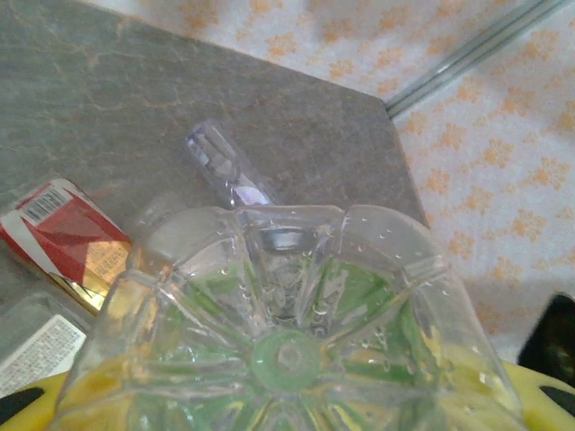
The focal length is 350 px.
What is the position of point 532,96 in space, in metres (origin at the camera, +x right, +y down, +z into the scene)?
(0.432, -0.208, 0.607)

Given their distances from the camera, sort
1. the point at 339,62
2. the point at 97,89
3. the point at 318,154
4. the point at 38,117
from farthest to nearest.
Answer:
1. the point at 339,62
2. the point at 318,154
3. the point at 97,89
4. the point at 38,117

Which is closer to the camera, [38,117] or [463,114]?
[38,117]

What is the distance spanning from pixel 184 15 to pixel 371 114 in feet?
1.373

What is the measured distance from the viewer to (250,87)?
1.798 feet

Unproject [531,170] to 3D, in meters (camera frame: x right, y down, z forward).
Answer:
(0.431, -0.080, 0.608)

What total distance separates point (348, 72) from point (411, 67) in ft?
0.449

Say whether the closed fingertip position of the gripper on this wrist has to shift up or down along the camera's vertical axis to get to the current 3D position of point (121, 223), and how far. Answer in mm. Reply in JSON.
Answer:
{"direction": "up", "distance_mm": 28}

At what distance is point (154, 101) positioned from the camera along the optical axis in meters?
0.436

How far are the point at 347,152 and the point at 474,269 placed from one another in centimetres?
34.0

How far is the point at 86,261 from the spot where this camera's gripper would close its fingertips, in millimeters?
239

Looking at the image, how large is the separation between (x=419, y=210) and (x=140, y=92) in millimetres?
555

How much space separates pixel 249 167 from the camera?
1.472ft

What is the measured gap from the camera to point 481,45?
0.652m

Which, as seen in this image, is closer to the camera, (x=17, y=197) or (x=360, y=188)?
(x=17, y=197)

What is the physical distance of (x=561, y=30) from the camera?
0.577m

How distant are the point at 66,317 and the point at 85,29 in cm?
34.2

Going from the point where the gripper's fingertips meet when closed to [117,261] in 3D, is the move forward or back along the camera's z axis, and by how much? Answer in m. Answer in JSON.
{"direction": "forward", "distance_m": 0.193}

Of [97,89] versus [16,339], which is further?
[97,89]

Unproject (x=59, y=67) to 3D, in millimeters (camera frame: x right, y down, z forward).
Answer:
(-243, -161, 380)

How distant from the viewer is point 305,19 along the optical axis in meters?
0.534

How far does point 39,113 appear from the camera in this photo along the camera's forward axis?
0.351m

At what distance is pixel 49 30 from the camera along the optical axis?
388 millimetres

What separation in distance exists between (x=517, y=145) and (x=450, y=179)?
0.431 feet

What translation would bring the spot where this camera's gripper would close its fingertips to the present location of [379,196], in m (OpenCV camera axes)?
(0.177, -0.072, 0.560)

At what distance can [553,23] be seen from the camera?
1.914 feet

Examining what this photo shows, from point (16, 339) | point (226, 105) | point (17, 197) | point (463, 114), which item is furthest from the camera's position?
point (463, 114)
